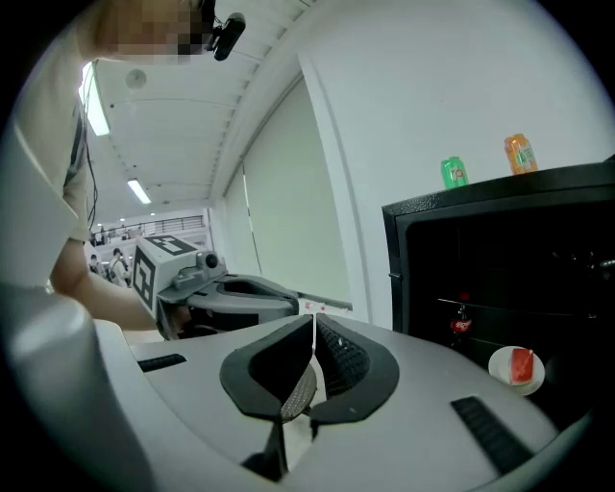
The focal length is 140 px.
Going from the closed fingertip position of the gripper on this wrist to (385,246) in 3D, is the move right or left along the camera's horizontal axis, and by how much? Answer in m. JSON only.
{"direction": "right", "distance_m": 0.292}

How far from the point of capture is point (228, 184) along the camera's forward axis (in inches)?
107.16

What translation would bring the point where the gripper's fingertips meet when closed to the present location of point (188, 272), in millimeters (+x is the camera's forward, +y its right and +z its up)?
(22, -130, 23)

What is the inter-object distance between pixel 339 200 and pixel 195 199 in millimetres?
4269

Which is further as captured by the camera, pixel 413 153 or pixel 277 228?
pixel 277 228

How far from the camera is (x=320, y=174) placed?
929mm

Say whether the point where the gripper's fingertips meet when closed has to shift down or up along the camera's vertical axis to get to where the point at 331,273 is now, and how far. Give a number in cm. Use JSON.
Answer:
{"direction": "down", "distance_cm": 14.8}

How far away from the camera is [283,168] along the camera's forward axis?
1228 mm

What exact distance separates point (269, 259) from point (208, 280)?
1.62m

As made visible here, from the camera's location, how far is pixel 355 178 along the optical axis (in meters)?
0.61

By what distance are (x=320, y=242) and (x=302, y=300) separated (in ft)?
2.17

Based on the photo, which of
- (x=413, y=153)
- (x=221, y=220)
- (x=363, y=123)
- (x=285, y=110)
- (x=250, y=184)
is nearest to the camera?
(x=413, y=153)

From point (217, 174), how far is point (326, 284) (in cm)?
298.8

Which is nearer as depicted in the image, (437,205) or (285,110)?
(437,205)

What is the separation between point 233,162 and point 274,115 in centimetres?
132.8

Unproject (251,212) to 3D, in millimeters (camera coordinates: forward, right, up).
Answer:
(1922, -894, 455)

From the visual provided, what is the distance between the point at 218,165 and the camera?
2.21 meters

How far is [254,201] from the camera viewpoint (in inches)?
70.70

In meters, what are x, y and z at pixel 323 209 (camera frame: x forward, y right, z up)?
(0.970, 0.056, 0.246)

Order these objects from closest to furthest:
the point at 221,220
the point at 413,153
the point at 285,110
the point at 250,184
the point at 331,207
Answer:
the point at 413,153 → the point at 331,207 → the point at 285,110 → the point at 250,184 → the point at 221,220

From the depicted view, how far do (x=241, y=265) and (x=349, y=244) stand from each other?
99.34 inches

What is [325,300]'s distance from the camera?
117.0 cm

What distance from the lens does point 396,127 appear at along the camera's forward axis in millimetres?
425

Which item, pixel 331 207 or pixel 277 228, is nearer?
pixel 331 207

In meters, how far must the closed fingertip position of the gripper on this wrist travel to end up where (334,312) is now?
1.10

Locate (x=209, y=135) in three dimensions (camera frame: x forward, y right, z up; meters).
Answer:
(1.612, -1.591, 1.656)

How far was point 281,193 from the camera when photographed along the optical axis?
1313 mm
